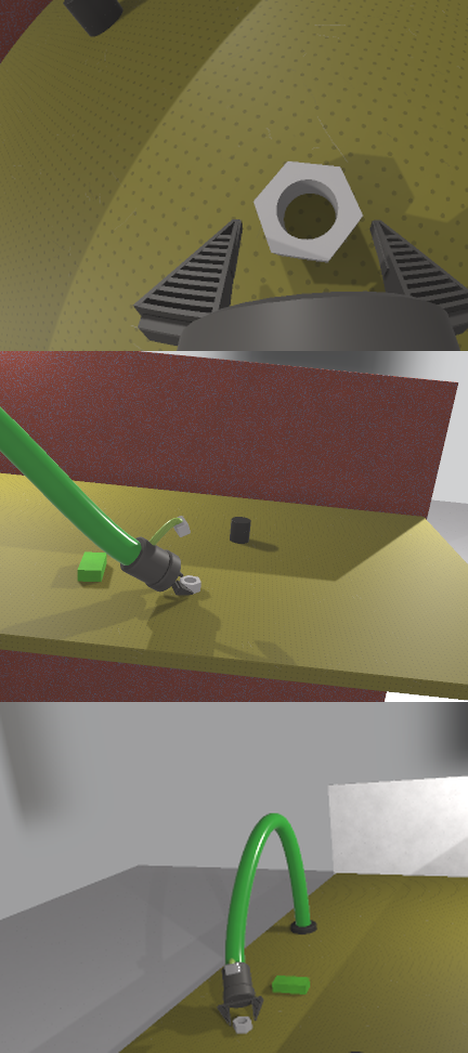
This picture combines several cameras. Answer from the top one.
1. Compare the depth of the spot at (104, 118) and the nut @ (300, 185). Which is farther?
The spot at (104, 118) is more distant.
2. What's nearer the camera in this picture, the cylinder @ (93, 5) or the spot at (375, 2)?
The closer one is the spot at (375, 2).
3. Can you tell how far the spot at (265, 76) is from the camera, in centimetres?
Depth: 15.8 centimetres.
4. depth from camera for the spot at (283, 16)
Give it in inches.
The camera is 6.9 inches from the spot at (283, 16).
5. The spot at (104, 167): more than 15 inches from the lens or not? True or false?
False
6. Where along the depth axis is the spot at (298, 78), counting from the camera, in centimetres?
The depth is 15.1 centimetres.
